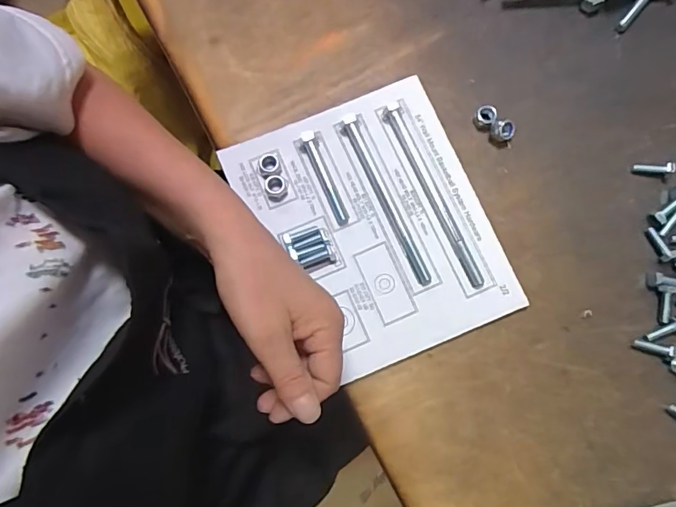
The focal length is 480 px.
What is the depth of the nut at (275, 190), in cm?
40.9
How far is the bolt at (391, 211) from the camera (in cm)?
40.6
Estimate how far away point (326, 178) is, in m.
0.401
